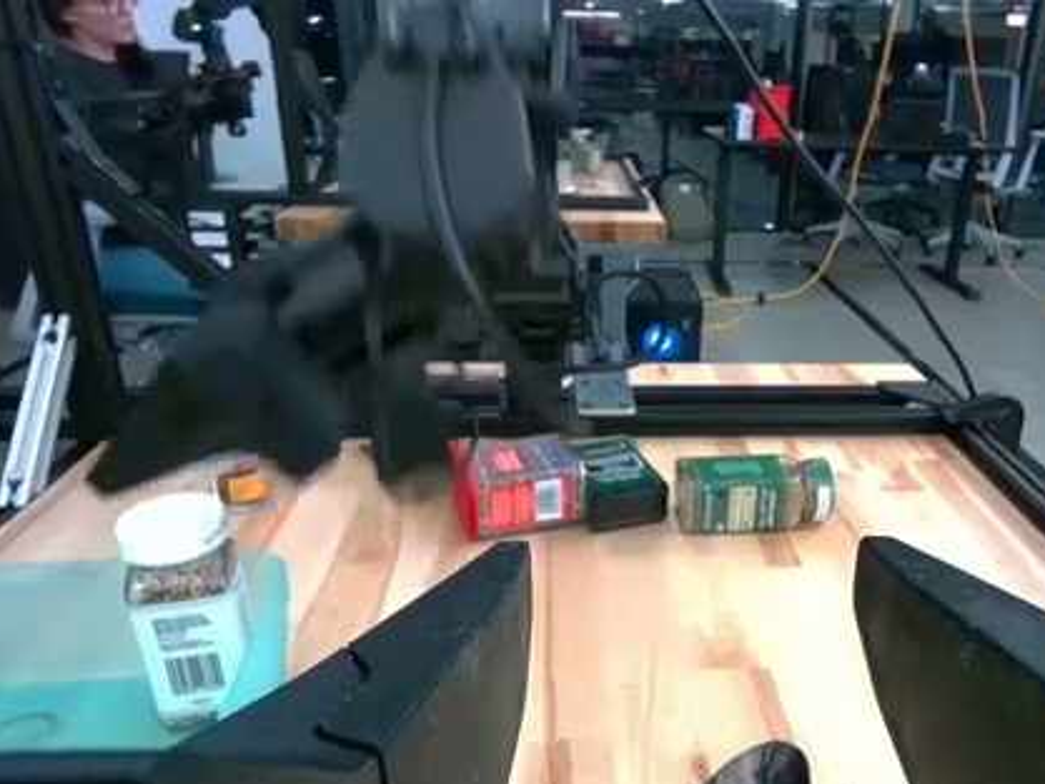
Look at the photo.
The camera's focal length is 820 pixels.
Gust hitting the green-lidded jar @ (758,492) on its outward-facing side: would it move left or right in the photo?
Options: right | left
Answer:
left
Looking at this photo directly, which side of the picture is the green-lidded jar on, right or left?
Options: right | left
Answer:
right
